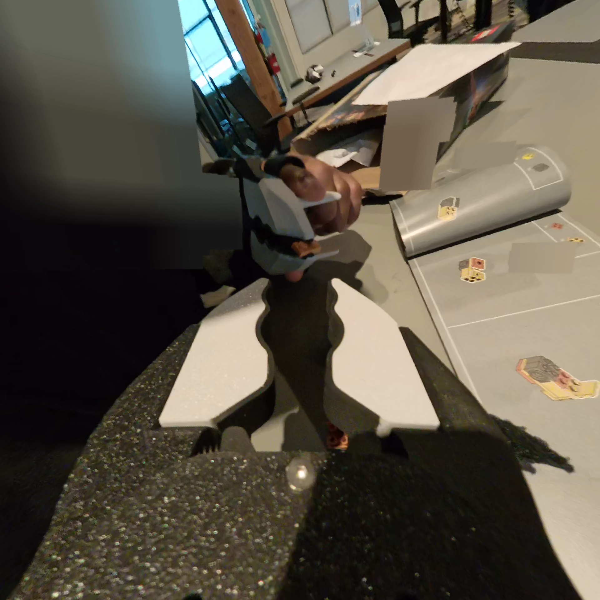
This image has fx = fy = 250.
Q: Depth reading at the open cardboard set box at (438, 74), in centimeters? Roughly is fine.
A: 33
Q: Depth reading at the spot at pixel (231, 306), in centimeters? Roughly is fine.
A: 10
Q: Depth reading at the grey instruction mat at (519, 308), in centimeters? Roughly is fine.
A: 18
